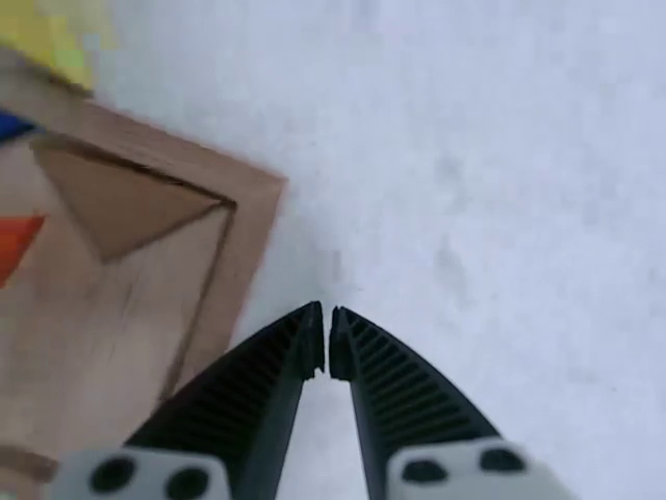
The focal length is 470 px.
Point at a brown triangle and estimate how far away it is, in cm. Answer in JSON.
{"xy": [116, 203], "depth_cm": 12.2}
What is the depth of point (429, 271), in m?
0.131
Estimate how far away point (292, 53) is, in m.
0.119
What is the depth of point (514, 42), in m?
0.118
